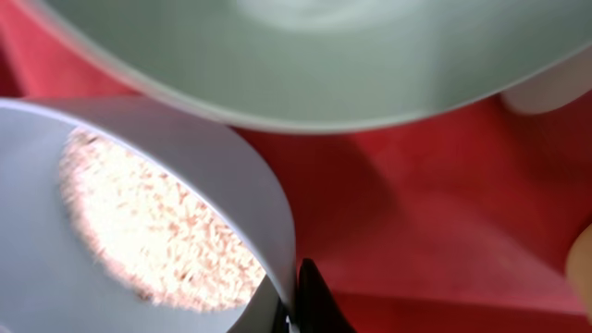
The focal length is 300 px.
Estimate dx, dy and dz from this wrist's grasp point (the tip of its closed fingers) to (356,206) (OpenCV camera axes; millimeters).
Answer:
(24, -19, 20)

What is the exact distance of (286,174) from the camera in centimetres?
11.2

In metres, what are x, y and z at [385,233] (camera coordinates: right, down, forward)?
(0.035, 0.026, 0.119)

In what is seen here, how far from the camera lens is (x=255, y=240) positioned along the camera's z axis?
7.5cm

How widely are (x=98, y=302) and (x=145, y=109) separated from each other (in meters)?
0.098

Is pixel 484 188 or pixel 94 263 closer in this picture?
pixel 484 188

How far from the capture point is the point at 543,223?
0.107 m

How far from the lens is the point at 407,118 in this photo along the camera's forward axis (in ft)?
0.296

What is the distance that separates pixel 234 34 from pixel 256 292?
71mm

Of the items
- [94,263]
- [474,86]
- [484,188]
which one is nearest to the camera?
[474,86]

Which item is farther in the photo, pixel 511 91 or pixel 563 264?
pixel 563 264

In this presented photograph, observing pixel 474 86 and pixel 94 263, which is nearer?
pixel 474 86

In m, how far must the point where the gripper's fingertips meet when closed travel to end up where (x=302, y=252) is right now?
0.036

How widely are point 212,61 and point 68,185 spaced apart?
0.083 m

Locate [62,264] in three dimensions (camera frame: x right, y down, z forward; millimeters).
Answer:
(-99, 41, 125)

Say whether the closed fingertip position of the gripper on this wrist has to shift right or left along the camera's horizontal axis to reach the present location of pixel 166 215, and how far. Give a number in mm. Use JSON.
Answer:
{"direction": "left", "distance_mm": 51}

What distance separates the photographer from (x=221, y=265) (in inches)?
4.91

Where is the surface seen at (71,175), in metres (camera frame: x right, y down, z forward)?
(-0.088, 0.003, 0.116)

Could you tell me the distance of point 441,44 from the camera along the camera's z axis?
0.267 ft

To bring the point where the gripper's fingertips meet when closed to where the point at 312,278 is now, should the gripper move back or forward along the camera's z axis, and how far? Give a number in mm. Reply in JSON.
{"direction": "back", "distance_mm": 18}

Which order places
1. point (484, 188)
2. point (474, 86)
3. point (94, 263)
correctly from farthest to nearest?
point (94, 263) → point (484, 188) → point (474, 86)

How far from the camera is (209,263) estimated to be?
4.94 inches

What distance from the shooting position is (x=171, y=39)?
85 millimetres

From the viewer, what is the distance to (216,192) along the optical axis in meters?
0.074

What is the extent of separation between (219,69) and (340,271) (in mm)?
97

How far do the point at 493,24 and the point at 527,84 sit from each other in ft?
0.074

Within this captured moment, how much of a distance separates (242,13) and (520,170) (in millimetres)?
102
